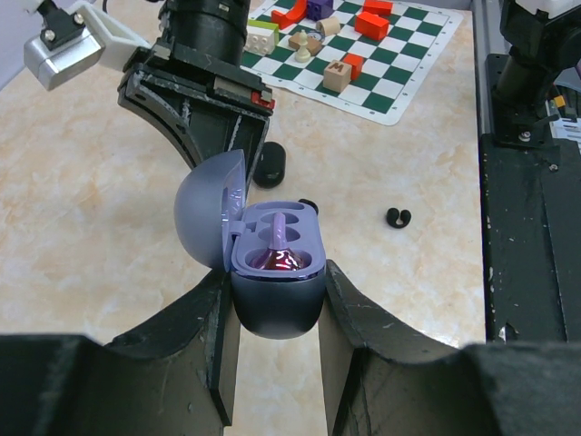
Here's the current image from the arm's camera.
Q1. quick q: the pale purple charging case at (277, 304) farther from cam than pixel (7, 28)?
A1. No.

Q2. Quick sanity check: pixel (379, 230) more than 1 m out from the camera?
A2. No.

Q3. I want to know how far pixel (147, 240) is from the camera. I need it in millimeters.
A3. 430

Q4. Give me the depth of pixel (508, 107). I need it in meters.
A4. 0.531

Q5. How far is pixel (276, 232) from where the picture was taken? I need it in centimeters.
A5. 10.7

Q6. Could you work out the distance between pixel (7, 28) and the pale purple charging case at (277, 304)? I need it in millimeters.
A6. 763

